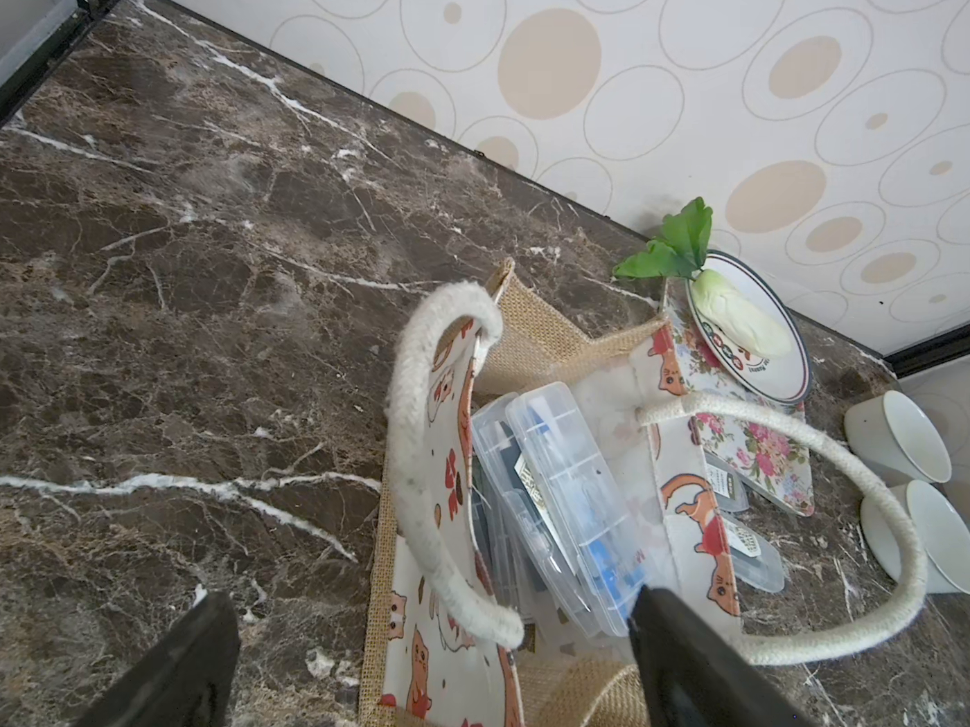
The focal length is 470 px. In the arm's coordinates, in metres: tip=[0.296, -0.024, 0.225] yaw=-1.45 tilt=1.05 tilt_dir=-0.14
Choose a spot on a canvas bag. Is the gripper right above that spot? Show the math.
Canvas bag: at (474, 710)
Spot straight below the gripper: (279, 633)
Gap right in the image: about 0.064 m
Gap up in the image: about -0.026 m
Image right, in the arm's axes = (cos(yaw), sin(yaw)) = (cos(-1.45), sin(-1.45)) = (0.121, -0.993)
Image up, in the arm's axes = (-sin(yaw), cos(yaw)) = (0.993, 0.121)
Move = gap right * image right + gap up * image up = 0.064 * (0.121, -0.993) + (-0.026) * (0.993, 0.121) = (-0.018, -0.067) m
New position = tip + move = (0.296, -0.024) + (-0.018, -0.067) = (0.278, -0.091) m
Distance to move = sqrt((-0.018)^2 + (-0.067)^2) = 0.069 m
Lined up (within 0.02 m)? 0.069 >= 0.02, so no
